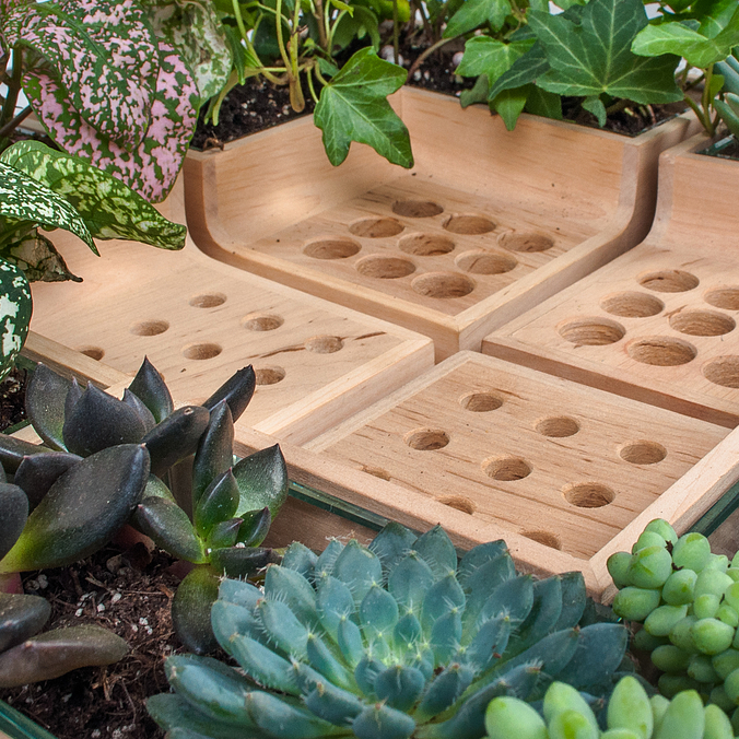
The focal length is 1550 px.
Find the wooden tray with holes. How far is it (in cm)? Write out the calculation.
Location: (432, 213)
Edge pixels: (188, 222), (653, 203)
Size in the image = √((653 - 188)² + (222 - 203)²) = 465 px
Physical size ≈ 17.9 cm
Distance = focal length · physical size / size in the image = 1550 · 17.9 / 465 = 59.7 cm
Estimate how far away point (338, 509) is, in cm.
36.0
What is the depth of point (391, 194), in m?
0.633
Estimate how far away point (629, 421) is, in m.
0.447
